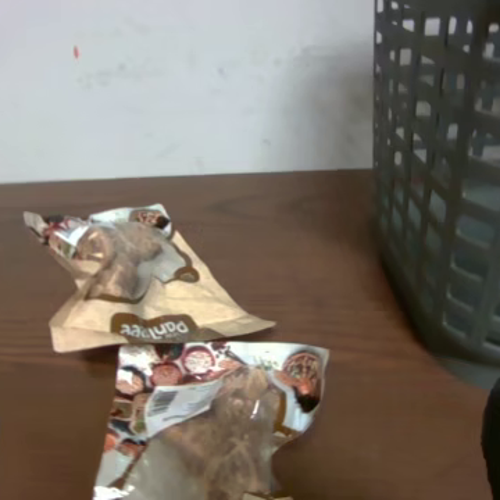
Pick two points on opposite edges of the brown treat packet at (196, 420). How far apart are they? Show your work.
True size ~ 12.1 cm
Endpoints: (110, 420), (311, 420)
Size in the image = 311 - 110 = 201 px
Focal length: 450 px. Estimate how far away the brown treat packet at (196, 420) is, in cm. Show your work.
Distance = focal length * true size / size in the image = 450 * 12.1 / 201 = 27.1 cm
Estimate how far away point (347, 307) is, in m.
0.370
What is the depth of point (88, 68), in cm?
56.0
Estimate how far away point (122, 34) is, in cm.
53.6
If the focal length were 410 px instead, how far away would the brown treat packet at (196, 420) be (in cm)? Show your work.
Distance = focal length * true size / size in the image = 410 * 12.1 / 201 = 24.7 cm
